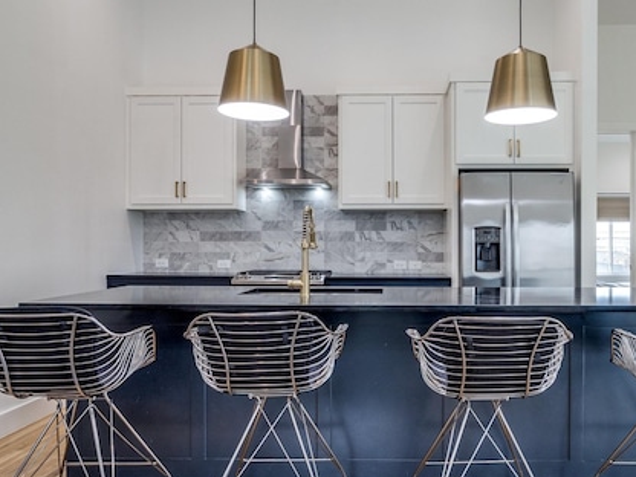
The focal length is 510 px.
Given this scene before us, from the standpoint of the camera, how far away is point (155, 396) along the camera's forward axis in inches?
92.9

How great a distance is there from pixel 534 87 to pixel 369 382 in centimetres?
149

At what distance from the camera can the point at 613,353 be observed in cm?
188

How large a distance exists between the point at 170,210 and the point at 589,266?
136 inches

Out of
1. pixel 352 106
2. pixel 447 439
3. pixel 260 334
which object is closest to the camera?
pixel 260 334

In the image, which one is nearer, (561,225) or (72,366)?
(72,366)

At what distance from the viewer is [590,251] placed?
3.53 metres

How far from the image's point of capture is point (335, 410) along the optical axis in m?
2.25

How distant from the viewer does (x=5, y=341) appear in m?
1.89

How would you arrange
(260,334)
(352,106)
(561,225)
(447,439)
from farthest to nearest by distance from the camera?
1. (352,106)
2. (561,225)
3. (447,439)
4. (260,334)

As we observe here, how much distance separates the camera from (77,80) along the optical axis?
3910mm

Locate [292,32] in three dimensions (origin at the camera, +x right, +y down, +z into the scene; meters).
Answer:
(-0.21, -1.86, 4.76)

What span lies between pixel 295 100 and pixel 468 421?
10.3ft

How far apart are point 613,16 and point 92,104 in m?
4.76

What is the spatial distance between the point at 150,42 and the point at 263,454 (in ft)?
13.2

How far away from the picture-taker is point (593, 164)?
138 inches

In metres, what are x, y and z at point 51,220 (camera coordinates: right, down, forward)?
(-1.73, -0.11, 3.59)

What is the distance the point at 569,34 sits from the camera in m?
3.86

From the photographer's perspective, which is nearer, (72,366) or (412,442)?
(72,366)

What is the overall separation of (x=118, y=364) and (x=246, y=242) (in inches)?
112

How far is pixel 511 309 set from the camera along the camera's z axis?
1925 mm

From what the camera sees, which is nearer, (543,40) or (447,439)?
(447,439)

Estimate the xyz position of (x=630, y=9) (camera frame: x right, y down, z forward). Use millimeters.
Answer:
(2992, -2189, 4625)
